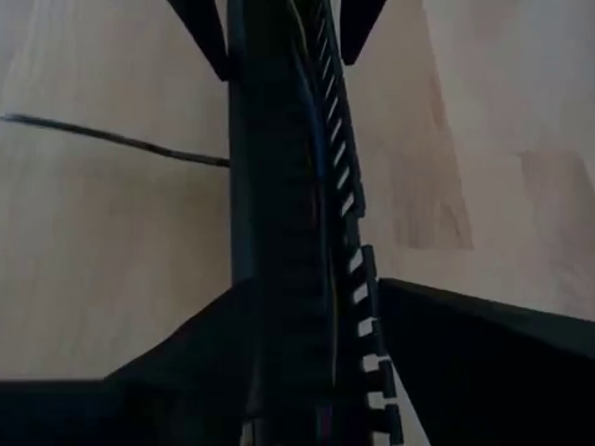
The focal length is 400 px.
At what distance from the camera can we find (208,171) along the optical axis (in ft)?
0.689

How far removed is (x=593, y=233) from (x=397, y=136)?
0.123 m

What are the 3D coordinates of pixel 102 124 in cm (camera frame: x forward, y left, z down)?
(21.2, 10.5, -5.3)

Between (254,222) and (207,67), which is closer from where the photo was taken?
(254,222)

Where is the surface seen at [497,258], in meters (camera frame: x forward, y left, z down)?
(0.214, -0.106, 0.019)

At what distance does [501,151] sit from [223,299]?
219 millimetres

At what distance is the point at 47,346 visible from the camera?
16.4cm

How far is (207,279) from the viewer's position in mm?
187

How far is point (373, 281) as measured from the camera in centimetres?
11.1

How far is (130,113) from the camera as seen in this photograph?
21.7 centimetres

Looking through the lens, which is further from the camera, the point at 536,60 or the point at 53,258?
the point at 536,60

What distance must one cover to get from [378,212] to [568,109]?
162 millimetres

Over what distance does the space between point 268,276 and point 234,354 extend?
2.08 inches

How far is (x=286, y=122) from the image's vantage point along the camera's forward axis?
5.98 inches

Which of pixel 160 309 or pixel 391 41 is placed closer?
pixel 160 309

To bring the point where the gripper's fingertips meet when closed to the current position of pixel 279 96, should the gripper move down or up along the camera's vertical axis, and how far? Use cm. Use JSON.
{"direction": "up", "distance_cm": 7.0}

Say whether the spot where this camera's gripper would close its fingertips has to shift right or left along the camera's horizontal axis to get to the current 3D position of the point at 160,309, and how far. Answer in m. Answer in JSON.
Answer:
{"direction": "left", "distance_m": 0.068}

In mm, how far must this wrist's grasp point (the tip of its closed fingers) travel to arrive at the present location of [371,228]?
107

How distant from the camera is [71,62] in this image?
0.225 metres

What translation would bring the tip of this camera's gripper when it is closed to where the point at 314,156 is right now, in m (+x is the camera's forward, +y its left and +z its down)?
(0.035, 0.001, -0.044)

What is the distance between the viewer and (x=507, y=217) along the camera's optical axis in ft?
0.742

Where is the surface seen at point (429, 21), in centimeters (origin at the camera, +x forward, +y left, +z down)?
(28.5, -9.3, -14.2)

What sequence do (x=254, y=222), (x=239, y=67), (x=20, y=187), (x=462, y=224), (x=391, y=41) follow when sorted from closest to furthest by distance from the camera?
(x=254, y=222) < (x=239, y=67) < (x=20, y=187) < (x=462, y=224) < (x=391, y=41)

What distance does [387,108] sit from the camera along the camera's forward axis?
246mm

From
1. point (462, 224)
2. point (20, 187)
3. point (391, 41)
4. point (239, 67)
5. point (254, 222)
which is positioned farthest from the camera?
point (391, 41)

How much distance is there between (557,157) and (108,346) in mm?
271

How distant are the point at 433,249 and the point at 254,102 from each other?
12.0cm
